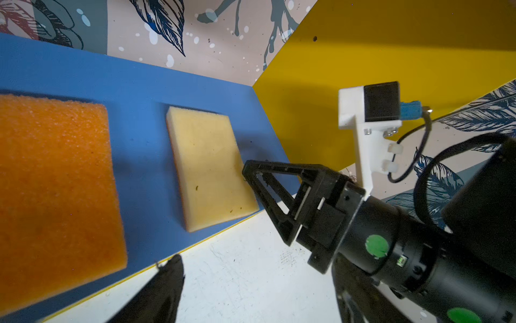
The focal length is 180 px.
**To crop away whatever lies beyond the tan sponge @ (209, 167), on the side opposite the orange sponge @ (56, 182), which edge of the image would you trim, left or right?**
right

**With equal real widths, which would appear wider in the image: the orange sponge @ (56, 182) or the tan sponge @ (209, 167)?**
the orange sponge

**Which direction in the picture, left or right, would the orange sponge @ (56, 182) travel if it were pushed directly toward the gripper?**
right

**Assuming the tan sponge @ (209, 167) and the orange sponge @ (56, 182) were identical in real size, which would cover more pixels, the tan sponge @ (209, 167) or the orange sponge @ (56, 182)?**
the orange sponge

